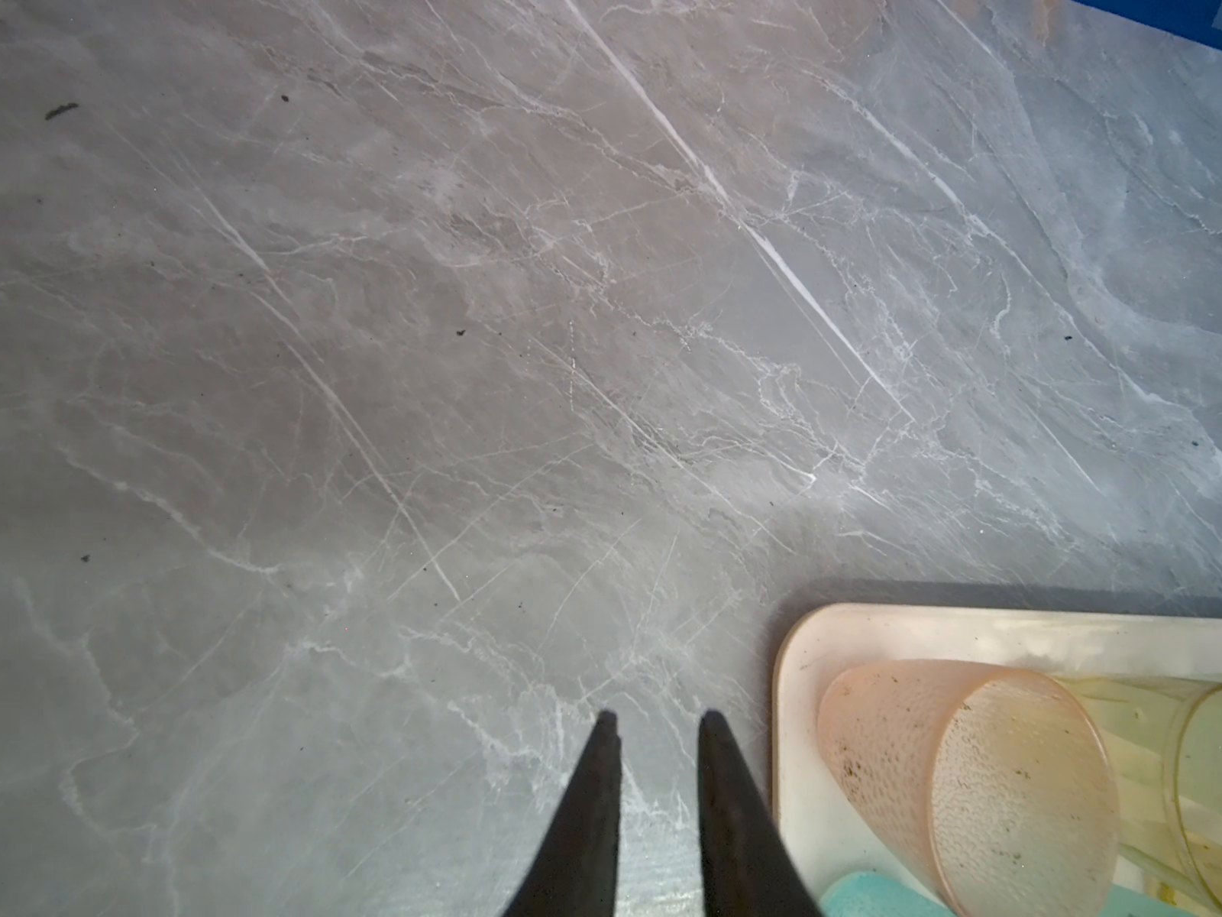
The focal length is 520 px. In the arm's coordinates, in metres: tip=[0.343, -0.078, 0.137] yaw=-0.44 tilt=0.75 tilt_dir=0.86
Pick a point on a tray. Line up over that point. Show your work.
Tray: at (840, 638)
Spot straight below the gripper: (582, 660)
Error right in the picture: about 0.116 m
Error up in the picture: about 0.006 m
Picture right, in the arm's axes = (cos(yaw), sin(yaw)) = (cos(-0.44), sin(-0.44)) = (0.905, -0.426)
Picture up, in the arm's axes = (-sin(yaw), cos(yaw)) = (0.426, 0.905)
Move = error right * picture right + error up * picture up = 0.116 * (0.905, -0.426) + 0.006 * (0.426, 0.905) = (0.108, -0.044) m
New position = tip + move = (0.343, -0.078) + (0.108, -0.044) = (0.451, -0.122) m
Distance to move = sqrt(0.108^2 + (-0.044)^2) = 0.117 m
Lined up before moving (within 0.02 m)? 0.117 >= 0.02, so no
